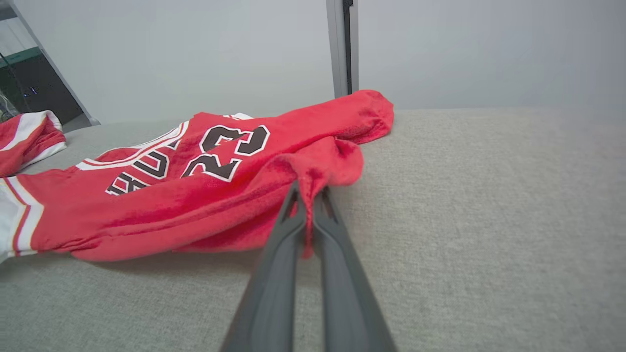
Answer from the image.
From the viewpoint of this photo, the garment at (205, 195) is 204 mm away.
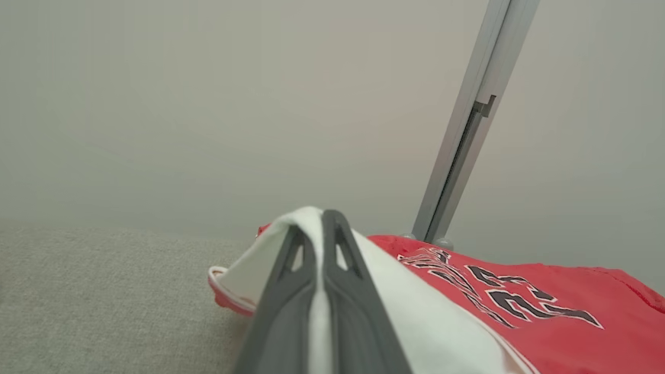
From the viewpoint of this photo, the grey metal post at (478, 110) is 603 mm away.
